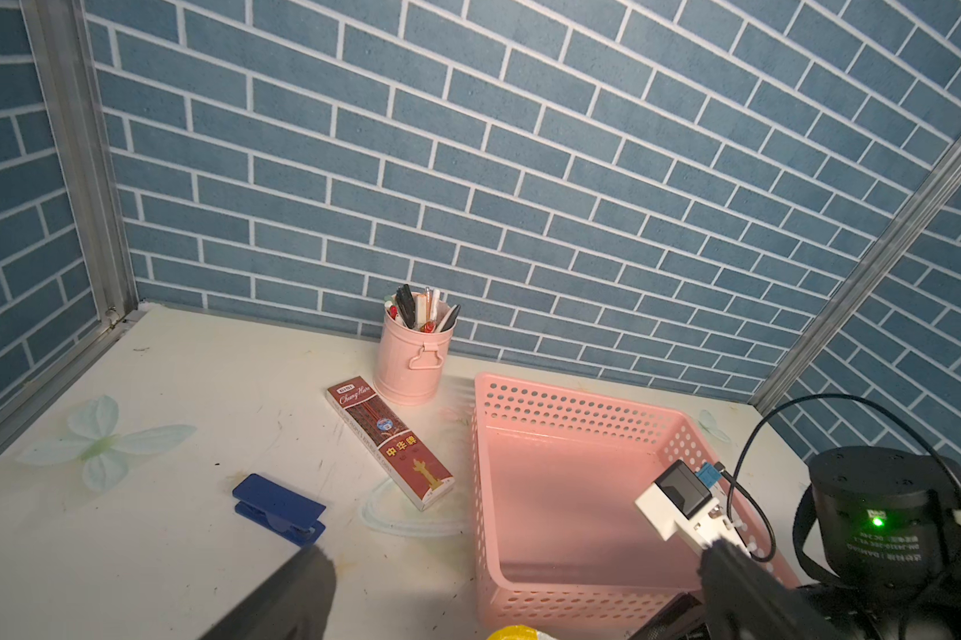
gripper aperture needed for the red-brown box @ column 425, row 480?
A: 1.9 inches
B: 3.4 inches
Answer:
A
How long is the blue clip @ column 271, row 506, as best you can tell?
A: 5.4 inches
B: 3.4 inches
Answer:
B
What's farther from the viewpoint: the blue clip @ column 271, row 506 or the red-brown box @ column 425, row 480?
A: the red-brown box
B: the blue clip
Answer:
A
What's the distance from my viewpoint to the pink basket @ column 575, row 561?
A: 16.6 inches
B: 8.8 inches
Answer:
A
